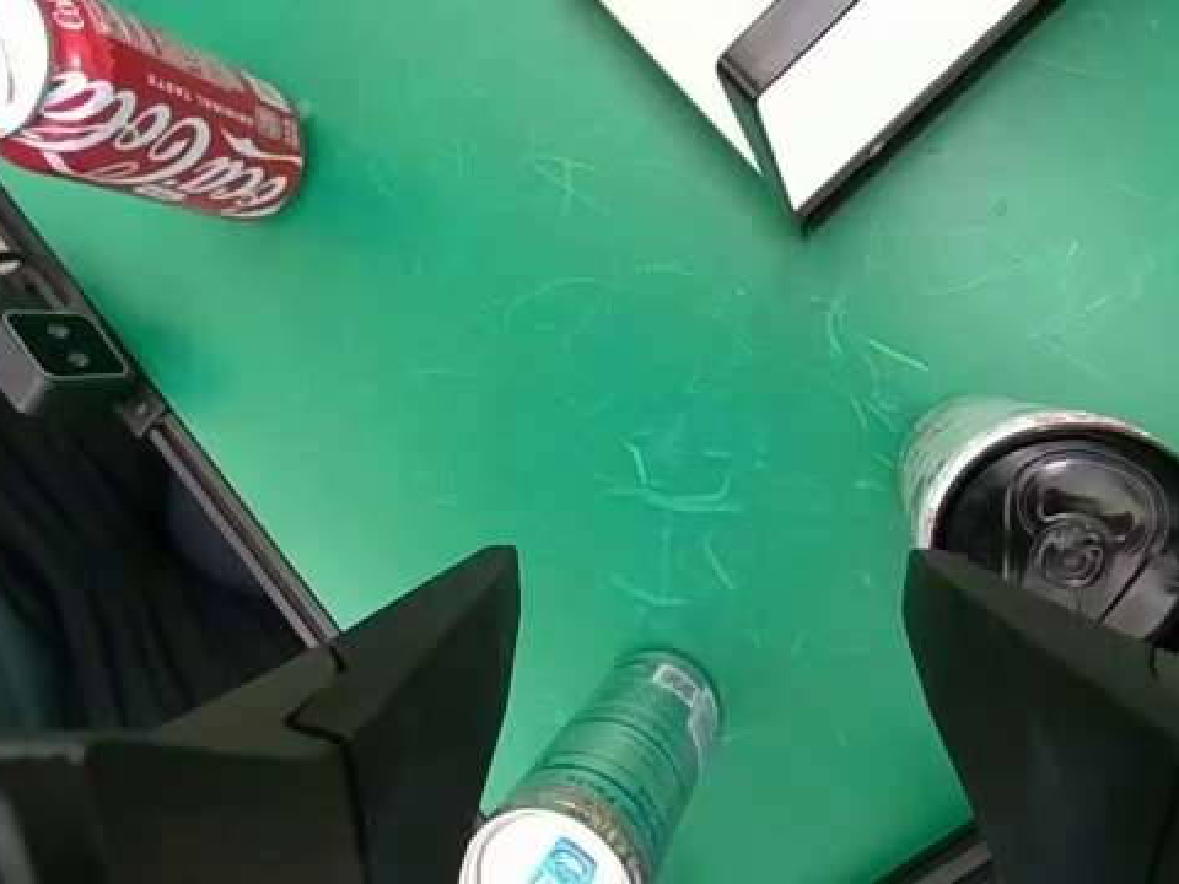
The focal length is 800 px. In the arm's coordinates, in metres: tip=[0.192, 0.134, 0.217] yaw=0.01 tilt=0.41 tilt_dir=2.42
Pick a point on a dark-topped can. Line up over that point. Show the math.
Dark-topped can: at (1064, 521)
Spot straight below the gripper: (846, 448)
Gap right in the image ≈ 0.054 m
Gap up in the image ≈ -0.001 m
Image right, in the arm's axes = (cos(yaw), sin(yaw)) = (cos(0.01), sin(0.01)) = (1.000, 0.010)
Image up, in the arm's axes = (-sin(yaw), cos(yaw)) = (-0.010, 1.000)
Move = gap right × image right + gap up × image up = 0.054 × (1.000, 0.010) + (-0.001) × (-0.010, 1.000) = (0.054, 0.000) m
Target = tip + move = (0.192, 0.134) + (0.054, 0.000) = (0.246, 0.134) m
Distance to move = √(0.054² + 0.000²) = 0.054 m
Lined up before the move (within 0.02 m)? 0.054 ≥ 0.02, so no
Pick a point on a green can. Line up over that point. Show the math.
Green can: at (588, 799)
Spot straight below the gripper: (846, 448)
Gap right in the image ≈ -0.063 m
Gap up in the image ≈ -0.095 m
Image right, in the arm's axes = (cos(yaw), sin(yaw)) = (cos(0.01), sin(0.01)) = (1.000, 0.010)
Image up, in the arm's axes = (-sin(yaw), cos(yaw)) = (-0.010, 1.000)
Move = gap right × image right + gap up × image up = -0.063 × (1.000, 0.010) + (-0.095) × (-0.010, 1.000) = (-0.062, -0.096) m
Target = tip + move = (0.192, 0.134) + (-0.062, -0.096) = (0.130, 0.038) m
Distance to move = √((-0.062)² + (-0.096)²) = 0.114 m
Lined up before the move (within 0.02 m)? 0.114 ≥ 0.02, so no
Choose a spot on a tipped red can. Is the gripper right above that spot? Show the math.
Tipped red can: at (114, 114)
Spot straight below the gripper: (846, 448)
Gap right in the image ≈ -0.243 m
Gap up in the image ≈ 0.120 m
Image right, in the arm's axes = (cos(yaw), sin(yaw)) = (cos(0.01), sin(0.01)) = (1.000, 0.010)
Image up, in the arm's axes = (-sin(yaw), cos(yaw)) = (-0.010, 1.000)
Move = gap right × image right + gap up × image up = -0.243 × (1.000, 0.010) + 0.120 × (-0.010, 1.000) = (-0.244, 0.118) m
Target = tip + move = (0.192, 0.134) + (-0.244, 0.118) = (-0.052, 0.252) m
Distance to move = √((-0.244)² + 0.118²) = 0.271 m
Lined up (within 0.02 m)? 0.271 ≥ 0.02, so no
